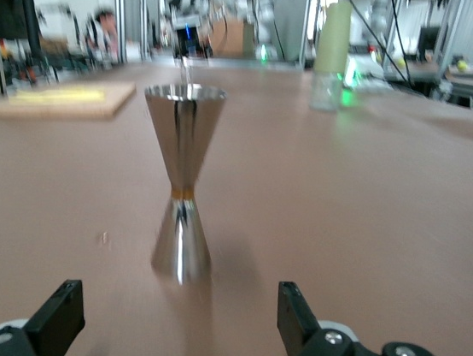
<question>tcp to the steel hourglass-shaped jigger at (184, 186) along the approach axis, how far</question>
<answer>4 cm</answer>
<question>How far is the steel hourglass-shaped jigger at (184, 186) from the tool's pointing line, up or down, in the wrist camera image?</question>
<answer>up 4 cm</answer>
